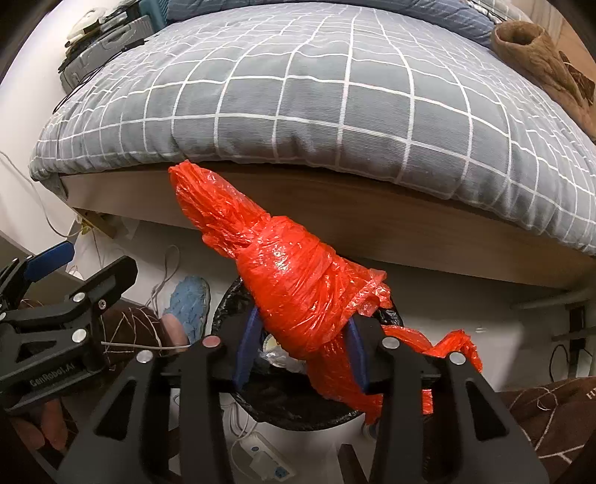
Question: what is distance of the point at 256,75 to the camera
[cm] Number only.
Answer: 14.5

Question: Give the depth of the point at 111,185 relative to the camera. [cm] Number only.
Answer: 28.7

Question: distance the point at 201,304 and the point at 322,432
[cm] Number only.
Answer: 45.9

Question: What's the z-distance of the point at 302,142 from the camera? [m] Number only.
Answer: 0.154

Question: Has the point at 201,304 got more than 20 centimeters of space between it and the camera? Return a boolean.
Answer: True

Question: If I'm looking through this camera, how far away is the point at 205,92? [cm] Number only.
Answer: 14.9

